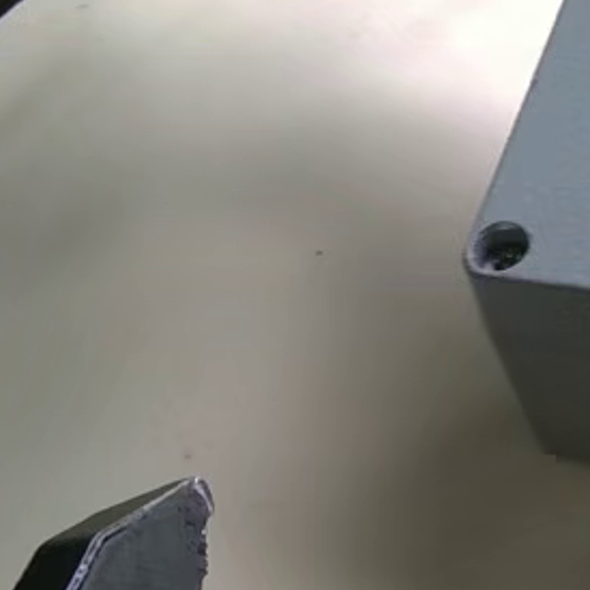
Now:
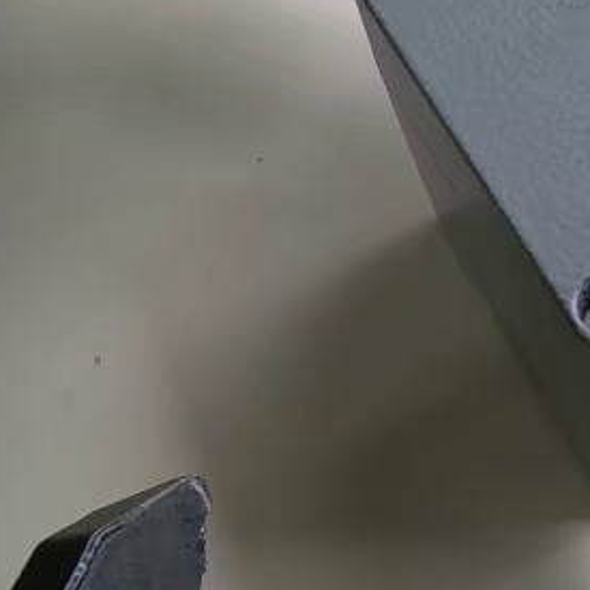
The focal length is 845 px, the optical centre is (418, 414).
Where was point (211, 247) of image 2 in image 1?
[279, 342]
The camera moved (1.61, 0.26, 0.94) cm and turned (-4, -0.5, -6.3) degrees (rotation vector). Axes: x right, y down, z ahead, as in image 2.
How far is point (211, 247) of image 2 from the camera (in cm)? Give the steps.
Match in image 1: (279, 342)
Lens distortion: small
Without the rotation = (279, 342) rotated by (4, 0.5, 6.3) degrees = (297, 268)
Shift in x = 297 - 211 = 86 px
Pixels from centre = 297 - 418 = -121 px
Depth = (focal length * move right - pixels from centre * move ahead) / shift = (845 * 1.61 - (-121) * 0.94) / 86 = (1360.45 - (-113.74)) / 86 = 1474.19 / 86 = 17.1 cm
